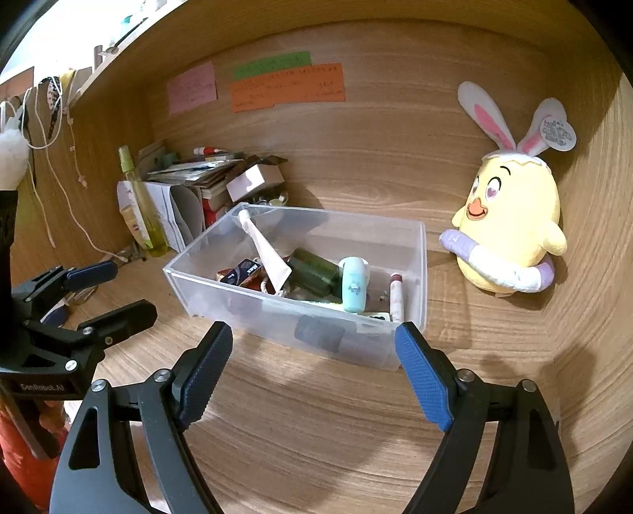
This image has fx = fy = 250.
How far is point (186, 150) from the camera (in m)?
0.452
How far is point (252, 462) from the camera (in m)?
0.144
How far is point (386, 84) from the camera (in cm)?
26.9
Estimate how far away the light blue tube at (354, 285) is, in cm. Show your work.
Physical size ≈ 2.7 cm
Edge pixels: (342, 286), (368, 284)
Apparent size = √((368 − 342)² + (286 − 284)²) = 26 px
Distance from the camera = focal length × physical size ÷ apparent size = 250 × 2.7 ÷ 26 = 26.0 cm
